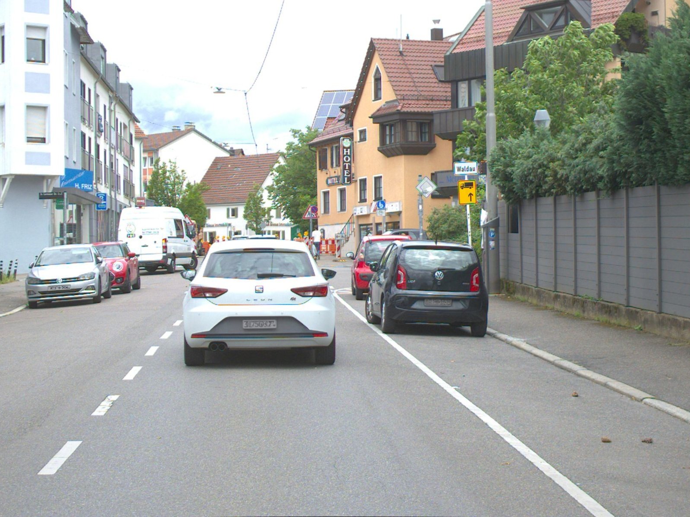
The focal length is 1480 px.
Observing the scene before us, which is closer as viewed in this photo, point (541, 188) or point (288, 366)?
point (288, 366)

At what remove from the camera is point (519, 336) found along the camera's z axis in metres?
22.3

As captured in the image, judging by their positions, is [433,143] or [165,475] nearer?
[165,475]

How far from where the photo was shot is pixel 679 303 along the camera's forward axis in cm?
2068

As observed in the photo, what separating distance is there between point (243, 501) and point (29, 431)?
3.71m

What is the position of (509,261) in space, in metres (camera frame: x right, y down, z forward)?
(3.70, 0.06, 33.20)

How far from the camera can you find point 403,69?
77360mm

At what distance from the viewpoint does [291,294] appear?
1584 cm

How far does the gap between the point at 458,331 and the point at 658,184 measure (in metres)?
4.27

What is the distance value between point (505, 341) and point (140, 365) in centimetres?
688

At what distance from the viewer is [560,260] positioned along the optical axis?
94.3 feet

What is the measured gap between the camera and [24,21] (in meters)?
56.4

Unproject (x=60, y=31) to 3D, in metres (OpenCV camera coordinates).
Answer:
(-11.10, -8.79, 57.40)

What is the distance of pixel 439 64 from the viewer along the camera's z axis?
7849 centimetres

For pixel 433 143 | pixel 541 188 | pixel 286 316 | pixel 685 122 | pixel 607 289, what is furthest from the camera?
pixel 433 143

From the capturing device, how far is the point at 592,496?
29.0 ft

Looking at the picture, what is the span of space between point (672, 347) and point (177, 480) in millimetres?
11493

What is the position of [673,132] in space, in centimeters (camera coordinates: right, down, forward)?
(430, -163, 1940)

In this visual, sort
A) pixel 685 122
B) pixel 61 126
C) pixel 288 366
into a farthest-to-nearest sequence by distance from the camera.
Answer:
pixel 61 126, pixel 685 122, pixel 288 366

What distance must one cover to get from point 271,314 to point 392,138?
6347 cm

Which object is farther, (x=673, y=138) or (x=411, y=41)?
(x=411, y=41)

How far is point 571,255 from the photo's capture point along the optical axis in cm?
2794

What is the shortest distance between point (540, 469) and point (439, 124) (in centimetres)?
6748
